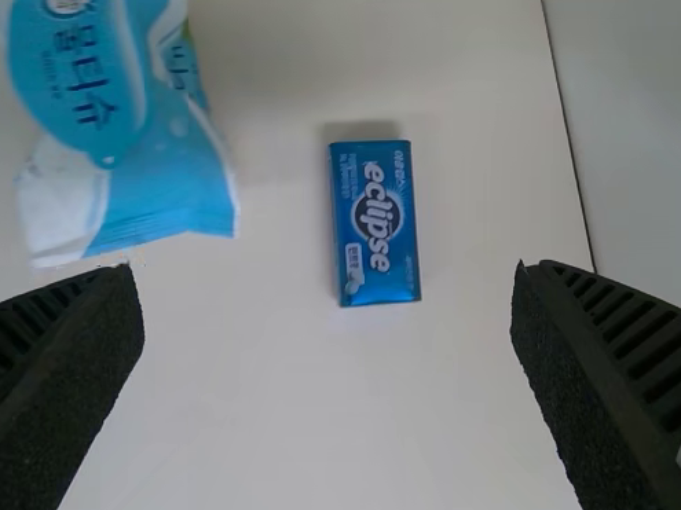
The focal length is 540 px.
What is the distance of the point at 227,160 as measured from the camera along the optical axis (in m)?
0.215

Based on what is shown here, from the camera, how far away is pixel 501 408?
27.3 cm

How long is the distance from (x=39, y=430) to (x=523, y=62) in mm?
268

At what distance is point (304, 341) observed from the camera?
261mm

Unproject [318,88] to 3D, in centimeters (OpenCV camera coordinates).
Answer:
(-1.0, -8.0, 26.0)

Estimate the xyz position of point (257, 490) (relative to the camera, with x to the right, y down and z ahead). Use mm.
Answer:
(-39, 111, 259)

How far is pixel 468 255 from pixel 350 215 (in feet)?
0.222

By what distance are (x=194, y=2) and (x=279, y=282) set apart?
137 millimetres

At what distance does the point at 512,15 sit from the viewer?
0.271 meters

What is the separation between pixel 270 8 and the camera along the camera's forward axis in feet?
0.842

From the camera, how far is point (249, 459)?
10.18 inches

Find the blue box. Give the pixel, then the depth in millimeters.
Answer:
(376, 224), 246 millimeters

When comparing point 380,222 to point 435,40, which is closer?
point 380,222

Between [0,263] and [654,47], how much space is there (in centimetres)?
29.4

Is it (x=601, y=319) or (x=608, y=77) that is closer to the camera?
(x=601, y=319)

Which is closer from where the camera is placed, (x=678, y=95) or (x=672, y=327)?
(x=672, y=327)

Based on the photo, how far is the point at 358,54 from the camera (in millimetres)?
262

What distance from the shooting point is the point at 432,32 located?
26.6 centimetres
